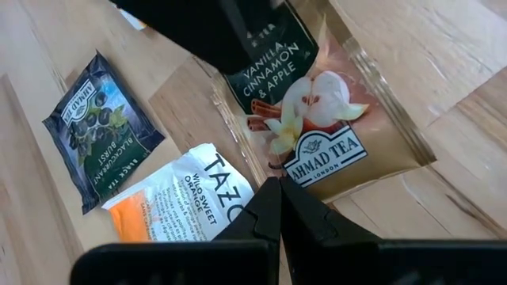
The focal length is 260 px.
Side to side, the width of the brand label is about nineteen millimetres.
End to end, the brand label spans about thirty-one millimetres.
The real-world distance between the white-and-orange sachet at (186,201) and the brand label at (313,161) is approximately sixty-one millimetres.
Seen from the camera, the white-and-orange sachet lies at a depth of one hundred twenty-one millimetres.
